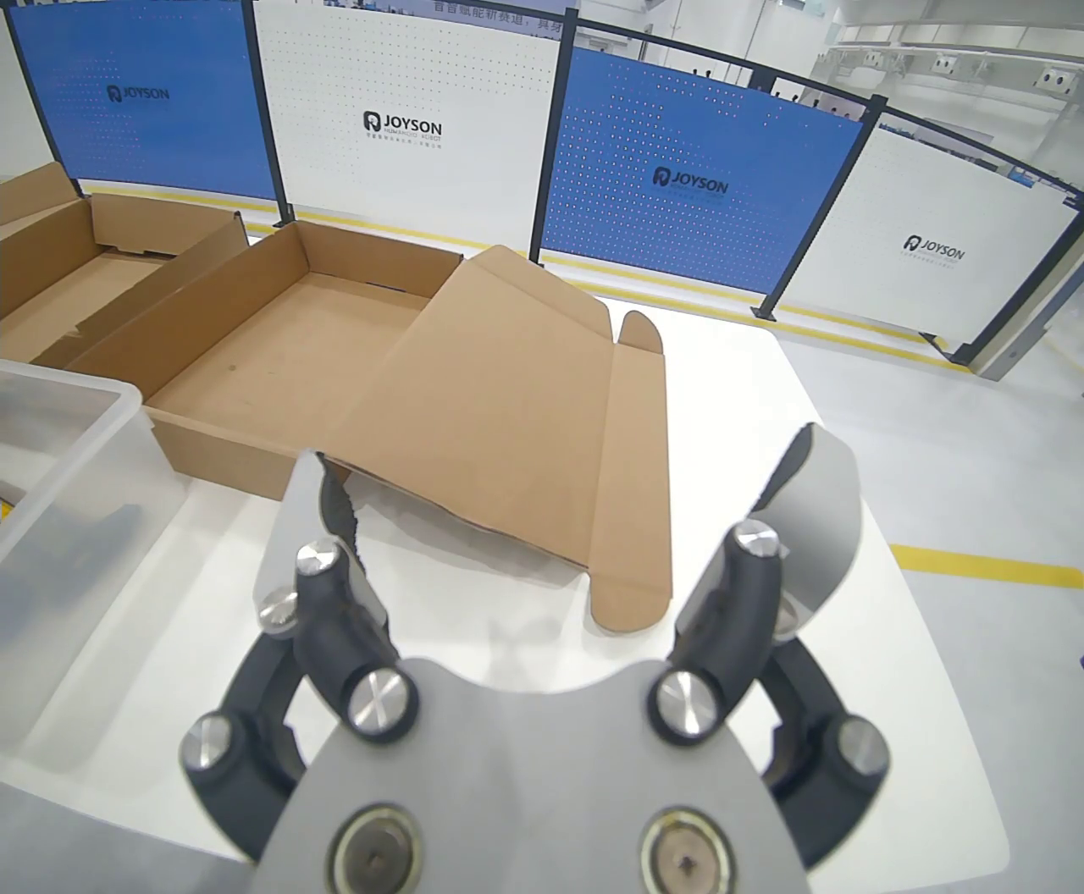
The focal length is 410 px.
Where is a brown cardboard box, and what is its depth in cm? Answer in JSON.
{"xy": [479, 386], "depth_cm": 34.8}
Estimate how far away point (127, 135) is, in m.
2.03
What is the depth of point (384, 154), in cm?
208.6
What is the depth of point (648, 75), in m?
1.77
